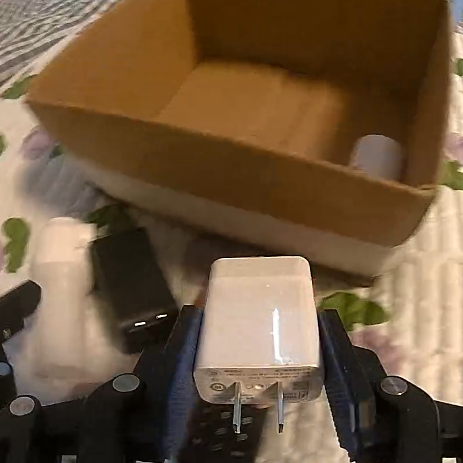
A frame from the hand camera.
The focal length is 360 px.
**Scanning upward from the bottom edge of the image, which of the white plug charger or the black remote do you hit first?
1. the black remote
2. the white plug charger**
1

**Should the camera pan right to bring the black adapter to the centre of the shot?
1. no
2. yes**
1

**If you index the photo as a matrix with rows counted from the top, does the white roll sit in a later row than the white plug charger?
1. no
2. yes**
1

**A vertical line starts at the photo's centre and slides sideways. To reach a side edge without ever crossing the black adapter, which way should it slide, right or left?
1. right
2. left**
1

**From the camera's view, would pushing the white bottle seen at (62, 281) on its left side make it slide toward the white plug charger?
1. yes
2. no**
1

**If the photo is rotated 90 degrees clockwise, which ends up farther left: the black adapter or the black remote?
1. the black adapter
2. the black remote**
2

